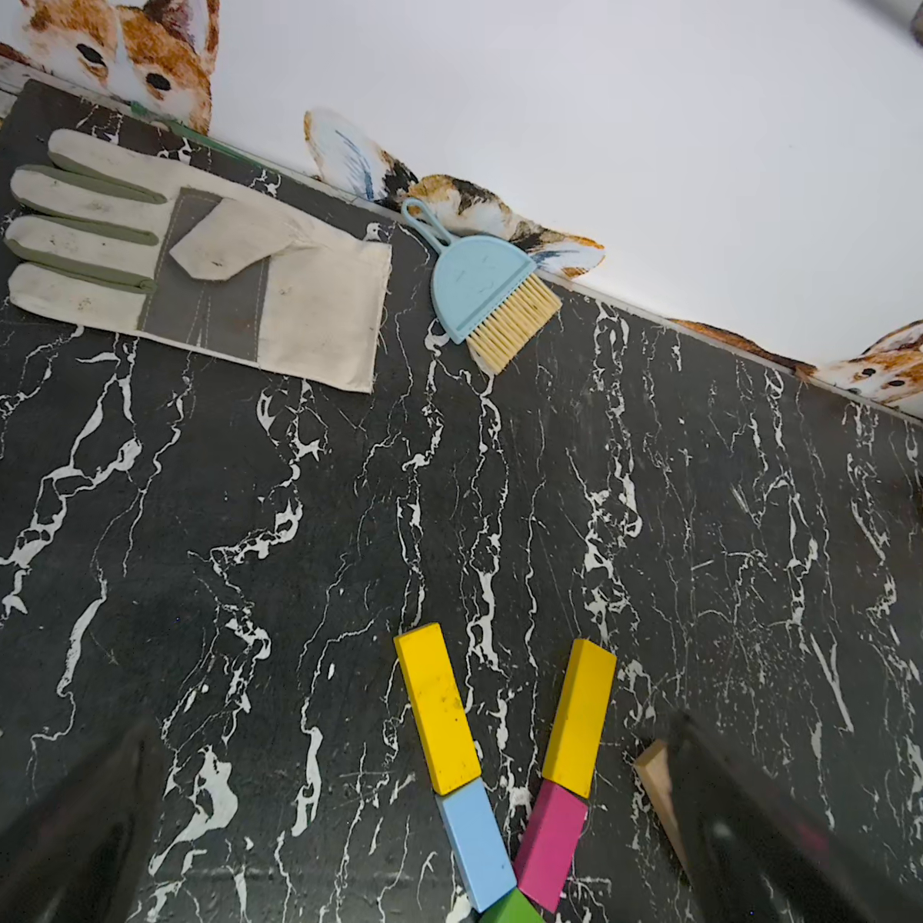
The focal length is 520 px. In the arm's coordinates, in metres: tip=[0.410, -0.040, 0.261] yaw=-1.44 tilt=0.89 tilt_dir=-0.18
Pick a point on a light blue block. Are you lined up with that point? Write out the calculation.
Light blue block: at (484, 863)
Spot straight below the gripper: (275, 685)
Error right in the picture ≈ 0.127 m
Error up in the picture ≈ -0.092 m
Picture right, in the arm's axes = (cos(yaw), sin(yaw)) = (cos(-1.44), sin(-1.44)) = (0.130, -0.991)
Picture up, in the arm's axes = (-sin(yaw), cos(yaw)) = (0.991, 0.130)
Move = error right × picture right + error up × picture up = 0.127 × (0.130, -0.991) + (-0.092) × (0.991, 0.130) = (-0.075, -0.138) m
Goal = tip + move = (0.410, -0.040) + (-0.075, -0.138) = (0.335, -0.178) m
Length of the move = √((-0.075)² + (-0.138)²) = 0.157 m
Lined up (within 0.02 m)? 0.157 ≥ 0.02, so no
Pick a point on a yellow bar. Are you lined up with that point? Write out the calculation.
Yellow bar: at (428, 671)
Spot straight below the gripper: (275, 685)
Error right in the picture ≈ 0.092 m
Error up in the picture ≈ 0.007 m
Picture right, in the arm's axes = (cos(yaw), sin(yaw)) = (cos(-1.44), sin(-1.44)) = (0.130, -0.991)
Picture up, in the arm's axes = (-sin(yaw), cos(yaw)) = (0.991, 0.130)
Move = error right × picture right + error up × picture up = 0.092 × (0.130, -0.991) + 0.007 × (0.991, 0.130) = (0.019, -0.090) m
Goal = tip + move = (0.410, -0.040) + (0.019, -0.090) = (0.429, -0.130) m
Length of the move = √(0.019² + (-0.090)²) = 0.092 m
Lined up (within 0.02 m)? 0.092 ≥ 0.02, so no
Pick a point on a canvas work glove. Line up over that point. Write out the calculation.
Canvas work glove: at (155, 251)
Spot straight below the gripper: (275, 685)
Error right in the picture ≈ -0.106 m
Error up in the picture ≈ 0.260 m
Picture right, in the arm's axes = (cos(yaw), sin(yaw)) = (cos(-1.44), sin(-1.44)) = (0.130, -0.991)
Picture up, in the arm's axes = (-sin(yaw), cos(yaw)) = (0.991, 0.130)
Move = error right × picture right + error up × picture up = -0.106 × (0.130, -0.991) + 0.260 × (0.991, 0.130) = (0.244, 0.139) m
Goal = tip + move = (0.410, -0.040) + (0.244, 0.139) = (0.654, 0.099) m
Length of the move = √(0.244² + 0.139²) = 0.281 m
Lined up before moving (within 0.02 m)? 0.281 ≥ 0.02, so no
